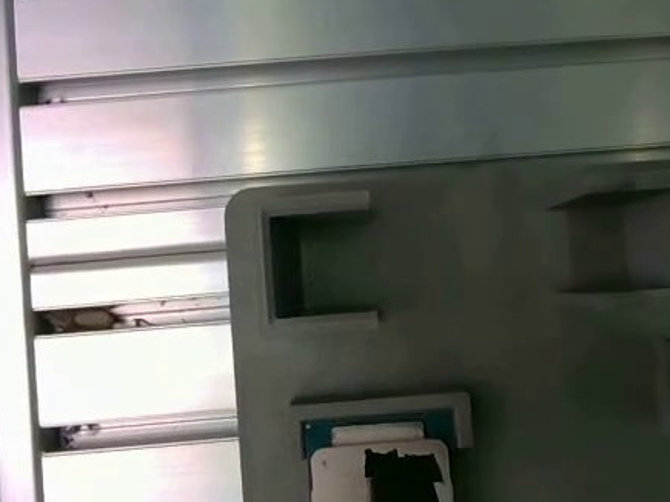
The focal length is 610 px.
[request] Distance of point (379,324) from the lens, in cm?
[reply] Roughly 20.3 cm
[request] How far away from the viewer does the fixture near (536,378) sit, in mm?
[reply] Roughly 202 mm
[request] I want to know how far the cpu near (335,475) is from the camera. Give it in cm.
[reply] Roughly 18.7 cm
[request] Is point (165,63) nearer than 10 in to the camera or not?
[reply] Yes
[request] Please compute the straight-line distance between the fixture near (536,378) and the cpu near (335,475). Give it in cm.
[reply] Roughly 7.4 cm
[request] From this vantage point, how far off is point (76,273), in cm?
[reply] Roughly 21.4 cm
